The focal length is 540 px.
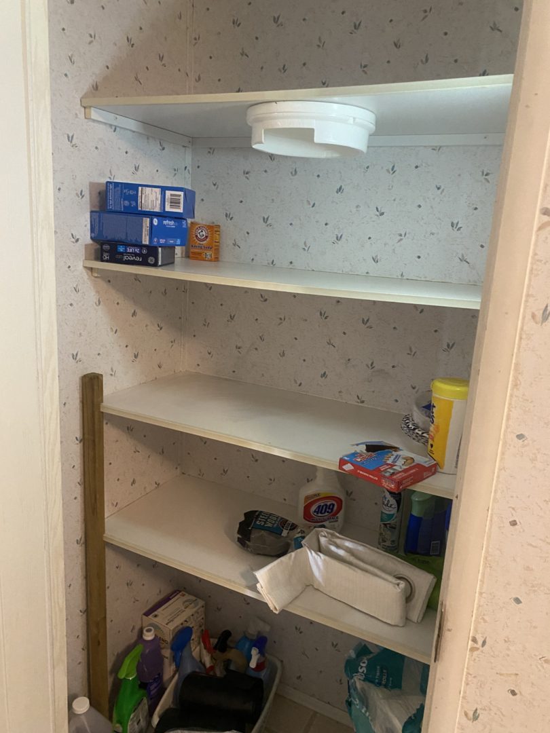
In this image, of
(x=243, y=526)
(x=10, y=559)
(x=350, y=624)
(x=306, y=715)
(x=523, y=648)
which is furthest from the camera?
(x=306, y=715)

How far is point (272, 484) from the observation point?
5.70 feet

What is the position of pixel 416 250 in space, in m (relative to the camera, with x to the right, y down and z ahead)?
(0.36, -0.30, 1.39)

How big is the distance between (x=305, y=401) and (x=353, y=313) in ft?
0.95

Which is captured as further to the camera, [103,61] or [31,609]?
[103,61]

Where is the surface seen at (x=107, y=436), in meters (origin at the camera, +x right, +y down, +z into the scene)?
(-0.49, 0.20, 1.57)

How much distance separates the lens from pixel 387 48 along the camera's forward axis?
1328mm

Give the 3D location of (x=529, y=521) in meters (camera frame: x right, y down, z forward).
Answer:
(0.24, 0.14, 0.51)

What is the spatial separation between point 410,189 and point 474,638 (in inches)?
43.2

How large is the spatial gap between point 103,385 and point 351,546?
2.61 ft

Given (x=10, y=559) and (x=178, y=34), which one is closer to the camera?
(x=10, y=559)

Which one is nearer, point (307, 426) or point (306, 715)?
point (307, 426)

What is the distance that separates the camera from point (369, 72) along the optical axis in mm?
1360

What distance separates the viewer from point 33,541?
1.08 m

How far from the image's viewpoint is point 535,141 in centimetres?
47

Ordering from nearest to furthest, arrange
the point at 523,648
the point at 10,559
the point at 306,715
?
the point at 523,648
the point at 10,559
the point at 306,715

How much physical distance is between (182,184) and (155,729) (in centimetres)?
161

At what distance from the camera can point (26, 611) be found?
3.59 feet

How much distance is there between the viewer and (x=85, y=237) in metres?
1.38

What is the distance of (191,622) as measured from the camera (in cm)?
184

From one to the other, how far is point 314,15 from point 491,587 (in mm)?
1423

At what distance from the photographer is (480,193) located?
4.23ft

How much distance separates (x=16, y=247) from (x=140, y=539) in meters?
0.90
